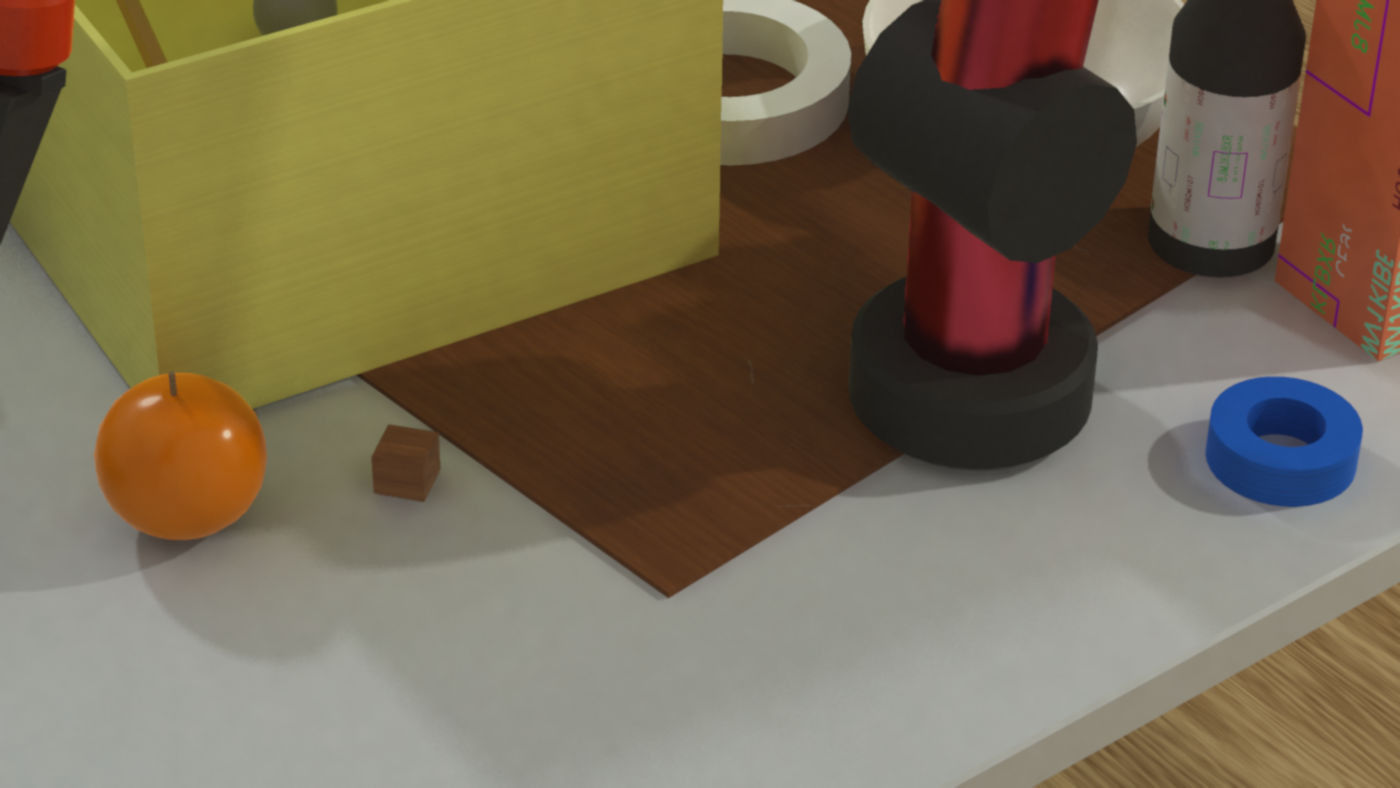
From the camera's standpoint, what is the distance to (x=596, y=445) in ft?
4.300

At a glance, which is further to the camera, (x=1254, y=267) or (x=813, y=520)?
(x=1254, y=267)

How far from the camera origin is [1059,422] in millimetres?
1296

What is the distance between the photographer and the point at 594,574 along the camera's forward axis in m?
1.252

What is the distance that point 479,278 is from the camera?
4.437ft

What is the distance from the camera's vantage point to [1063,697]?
120.0cm

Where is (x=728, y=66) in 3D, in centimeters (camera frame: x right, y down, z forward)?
(1.4, -15.6, 154.0)

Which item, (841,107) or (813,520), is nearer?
(813,520)

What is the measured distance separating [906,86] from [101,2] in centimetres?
50.5

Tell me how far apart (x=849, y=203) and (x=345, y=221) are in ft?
0.849

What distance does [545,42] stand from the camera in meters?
1.302

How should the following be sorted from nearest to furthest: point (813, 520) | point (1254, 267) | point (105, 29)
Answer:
1. point (813, 520)
2. point (1254, 267)
3. point (105, 29)

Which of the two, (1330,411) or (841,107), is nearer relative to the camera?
(1330,411)

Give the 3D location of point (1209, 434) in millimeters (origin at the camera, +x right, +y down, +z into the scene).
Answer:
(205, 16, 1305)

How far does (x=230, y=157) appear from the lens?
1252 mm

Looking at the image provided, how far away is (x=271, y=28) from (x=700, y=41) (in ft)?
0.879

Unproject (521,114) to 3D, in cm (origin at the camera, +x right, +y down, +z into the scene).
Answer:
(-7.3, -11.4, 131.6)

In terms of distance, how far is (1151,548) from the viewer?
49.93 inches

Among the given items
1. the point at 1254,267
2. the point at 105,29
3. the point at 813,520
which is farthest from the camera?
the point at 105,29

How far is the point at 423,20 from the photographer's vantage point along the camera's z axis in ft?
4.147

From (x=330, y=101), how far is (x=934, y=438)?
0.273 metres

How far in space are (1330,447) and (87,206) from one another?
50.9 cm

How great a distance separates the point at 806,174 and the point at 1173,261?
173 mm
